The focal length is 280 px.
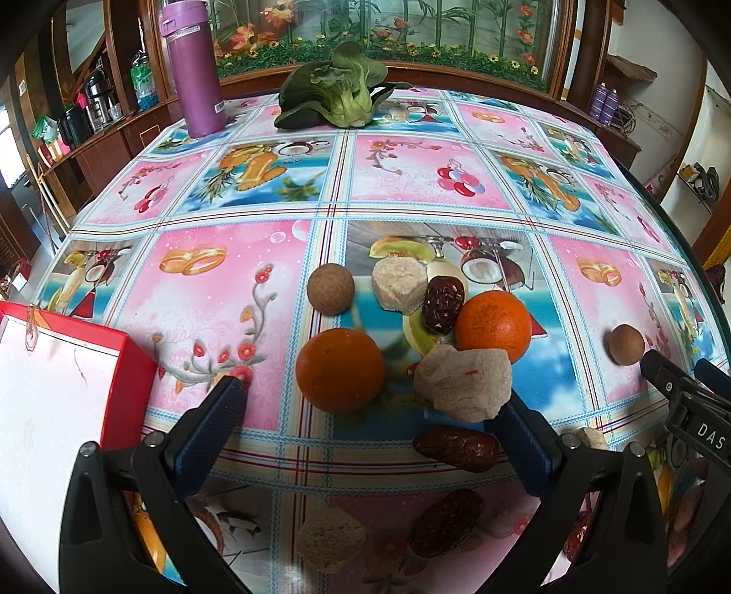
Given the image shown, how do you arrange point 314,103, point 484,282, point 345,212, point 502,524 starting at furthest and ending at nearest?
point 314,103 > point 345,212 > point 484,282 > point 502,524

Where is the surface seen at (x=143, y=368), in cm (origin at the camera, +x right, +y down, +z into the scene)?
(-10.4, 3.2, 10.1)

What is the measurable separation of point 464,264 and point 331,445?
0.384 ft

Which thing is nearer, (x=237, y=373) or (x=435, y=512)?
(x=435, y=512)

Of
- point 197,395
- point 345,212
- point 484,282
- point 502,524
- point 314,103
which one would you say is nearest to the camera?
point 502,524

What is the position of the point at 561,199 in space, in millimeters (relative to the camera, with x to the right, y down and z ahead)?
(191, -98, 208)

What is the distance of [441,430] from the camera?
0.313 ft

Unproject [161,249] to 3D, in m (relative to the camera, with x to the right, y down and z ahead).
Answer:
(-0.144, -0.037, 0.161)

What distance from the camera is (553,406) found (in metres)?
0.104

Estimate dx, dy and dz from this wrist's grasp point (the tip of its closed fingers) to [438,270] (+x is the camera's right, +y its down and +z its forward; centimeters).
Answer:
(4.1, -5.2, 1.9)

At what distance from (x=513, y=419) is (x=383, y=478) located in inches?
2.06

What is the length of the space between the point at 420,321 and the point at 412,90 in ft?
1.366

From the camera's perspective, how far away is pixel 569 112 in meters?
0.808

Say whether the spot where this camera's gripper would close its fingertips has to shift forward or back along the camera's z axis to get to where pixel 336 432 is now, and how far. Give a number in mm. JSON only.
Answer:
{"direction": "back", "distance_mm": 29}

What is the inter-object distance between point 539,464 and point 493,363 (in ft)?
0.122

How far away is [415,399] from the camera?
0.360 feet

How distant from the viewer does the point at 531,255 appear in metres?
0.159

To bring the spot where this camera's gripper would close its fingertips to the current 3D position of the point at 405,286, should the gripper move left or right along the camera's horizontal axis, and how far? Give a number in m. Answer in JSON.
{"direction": "right", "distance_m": 0.019}

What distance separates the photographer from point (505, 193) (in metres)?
0.199

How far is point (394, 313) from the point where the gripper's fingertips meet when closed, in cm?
3.3

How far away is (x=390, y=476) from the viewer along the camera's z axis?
0.091 meters

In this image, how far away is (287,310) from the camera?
0.441 feet

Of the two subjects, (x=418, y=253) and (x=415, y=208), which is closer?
(x=418, y=253)

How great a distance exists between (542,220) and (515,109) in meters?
0.325

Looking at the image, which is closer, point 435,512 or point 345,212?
point 435,512

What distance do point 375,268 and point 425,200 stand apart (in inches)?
3.43

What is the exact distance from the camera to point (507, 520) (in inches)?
2.99
